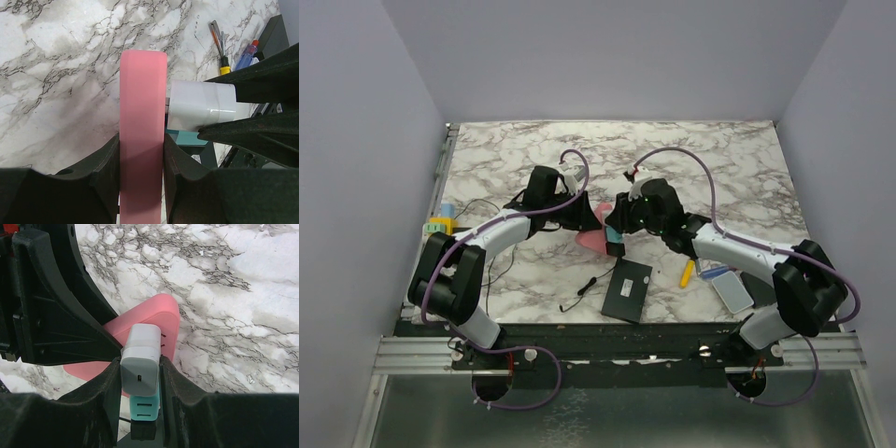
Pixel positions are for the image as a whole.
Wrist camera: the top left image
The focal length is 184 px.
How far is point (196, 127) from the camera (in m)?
0.13
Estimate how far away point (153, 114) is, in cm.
11.9
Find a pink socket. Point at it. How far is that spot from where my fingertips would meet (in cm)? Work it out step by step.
Where the fingertips would meet: at (142, 137), depth ≈ 14.9 cm
Pink socket: at (142, 93), depth ≈ 11.7 cm
Ahead = object depth - fingertip depth = 11.7 - 14.9 = -3.2 cm
Right of the fingertips ≈ 0.1 cm
Down from the fingertips ≈ -3.2 cm
Straight-line distance = √(ahead² + right² + down²) = √((-3.2)² + 0.1² + (-3.2)²) = 4.5 cm
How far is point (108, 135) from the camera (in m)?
0.23
